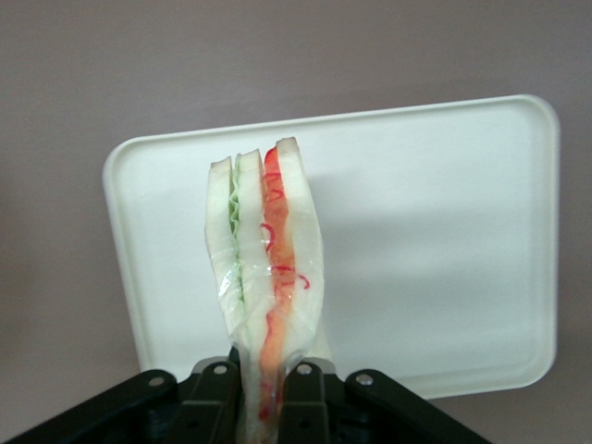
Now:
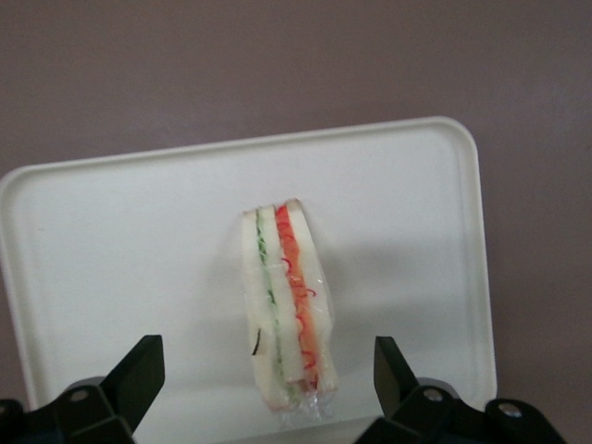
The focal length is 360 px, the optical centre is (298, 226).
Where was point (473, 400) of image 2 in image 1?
[528, 363]
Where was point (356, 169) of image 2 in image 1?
[436, 144]
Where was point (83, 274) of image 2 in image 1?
[181, 234]
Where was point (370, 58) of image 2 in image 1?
[459, 33]
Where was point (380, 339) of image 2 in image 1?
on the gripper
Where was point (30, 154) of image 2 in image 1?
[135, 123]
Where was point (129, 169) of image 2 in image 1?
[224, 138]
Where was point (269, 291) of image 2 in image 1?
moved
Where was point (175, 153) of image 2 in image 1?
[267, 124]
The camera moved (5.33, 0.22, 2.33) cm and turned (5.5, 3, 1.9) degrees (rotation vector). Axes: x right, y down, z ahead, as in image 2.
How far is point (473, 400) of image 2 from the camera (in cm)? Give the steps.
Same point in image 1: (528, 363)
Lens distortion: small
Without the rotation = (528, 363) rotated by (-5.5, -3, -1.9) degrees = (516, 391)
Shift in x = 516 - 473 = 43 px
Pixels from centre = 516 - 298 = 218 px
Depth = (focal length × move right - pixels from centre × move ahead) / shift = (360 × 5.33 - 218 × 2.33) / 43 = (1918.8 - 507.94) / 43 = 1410.86 / 43 = 32.8 cm
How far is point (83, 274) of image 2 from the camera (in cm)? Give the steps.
Same point in image 1: (181, 234)
Lens distortion: small
Without the rotation = (181, 234) rotated by (-5.5, -3, -1.9) degrees = (160, 274)
Shift in x = 160 - 83 = 77 px
Pixels from centre = 160 - 298 = -138 px
Depth = (focal length × move right - pixels from centre × move ahead) / shift = (360 × 5.33 - (-138) × 2.33) / 77 = (1918.8 - (-321.54)) / 77 = 2240.34 / 77 = 29.1 cm
